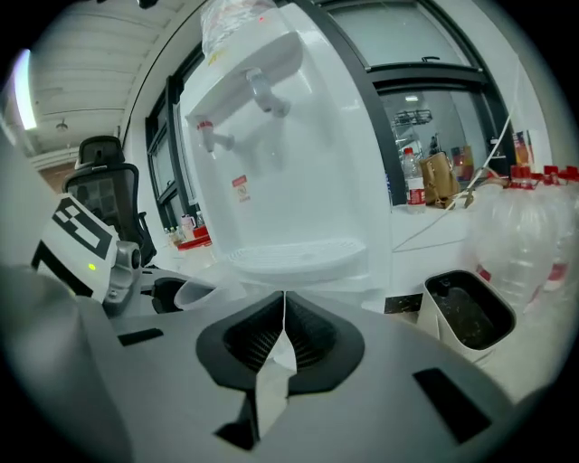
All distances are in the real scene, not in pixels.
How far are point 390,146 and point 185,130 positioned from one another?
2.405ft

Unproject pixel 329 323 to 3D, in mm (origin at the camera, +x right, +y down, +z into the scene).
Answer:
(22, 51, 63)

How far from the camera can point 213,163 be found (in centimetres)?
22.4

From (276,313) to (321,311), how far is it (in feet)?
0.119

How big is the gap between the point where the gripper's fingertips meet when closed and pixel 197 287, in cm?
11.4

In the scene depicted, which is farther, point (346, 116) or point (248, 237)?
point (248, 237)

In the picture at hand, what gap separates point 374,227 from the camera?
127 millimetres

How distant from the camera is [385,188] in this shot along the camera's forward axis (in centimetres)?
11.2

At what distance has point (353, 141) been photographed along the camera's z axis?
0.112m

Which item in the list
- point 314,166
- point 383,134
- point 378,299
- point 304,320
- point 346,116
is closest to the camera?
point 304,320

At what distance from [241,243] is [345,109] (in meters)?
0.257

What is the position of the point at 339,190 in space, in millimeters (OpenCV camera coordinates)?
(60, -44, 151)

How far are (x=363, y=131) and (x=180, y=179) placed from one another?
65.52 inches

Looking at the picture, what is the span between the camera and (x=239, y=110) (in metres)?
0.175

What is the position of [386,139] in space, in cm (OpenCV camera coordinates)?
(43.7, -39.4, 46.9)

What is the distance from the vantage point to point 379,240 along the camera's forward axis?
0.128m

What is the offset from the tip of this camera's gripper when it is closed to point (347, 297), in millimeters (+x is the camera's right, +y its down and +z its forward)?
(110, 67, 105)

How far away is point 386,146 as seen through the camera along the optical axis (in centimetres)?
47.9

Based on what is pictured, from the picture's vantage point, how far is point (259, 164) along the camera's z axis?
7.52 inches

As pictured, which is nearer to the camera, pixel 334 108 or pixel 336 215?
pixel 334 108

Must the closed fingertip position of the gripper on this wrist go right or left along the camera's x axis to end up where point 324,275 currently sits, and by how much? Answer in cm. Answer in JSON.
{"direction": "right", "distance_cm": 4.9}

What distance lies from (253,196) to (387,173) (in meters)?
0.617

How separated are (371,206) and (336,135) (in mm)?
85

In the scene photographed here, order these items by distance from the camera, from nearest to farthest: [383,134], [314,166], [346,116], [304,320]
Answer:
[304,320] < [346,116] < [314,166] < [383,134]

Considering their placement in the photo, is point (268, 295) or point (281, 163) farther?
point (281, 163)

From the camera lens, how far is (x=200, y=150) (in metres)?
0.211

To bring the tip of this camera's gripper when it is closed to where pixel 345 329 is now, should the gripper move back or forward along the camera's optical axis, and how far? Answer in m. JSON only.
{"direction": "back", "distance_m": 0.049}
